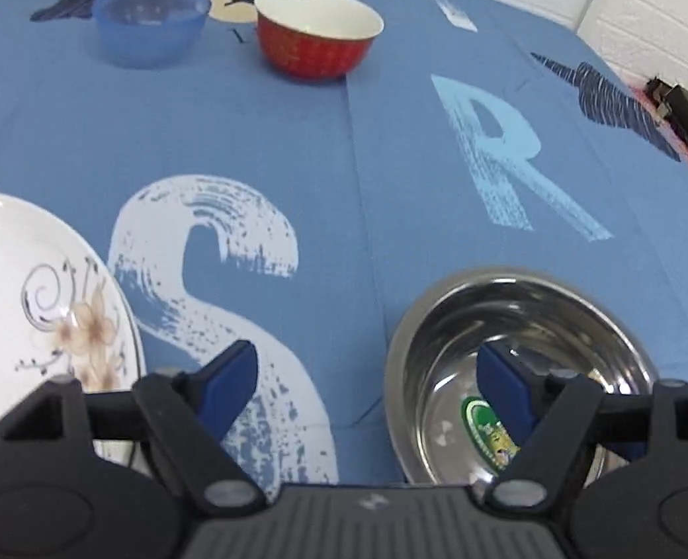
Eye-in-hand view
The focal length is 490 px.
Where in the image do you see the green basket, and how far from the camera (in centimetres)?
No green basket visible
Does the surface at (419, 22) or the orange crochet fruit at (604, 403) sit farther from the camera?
Not in frame
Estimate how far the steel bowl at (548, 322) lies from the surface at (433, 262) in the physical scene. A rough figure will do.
8 centimeters
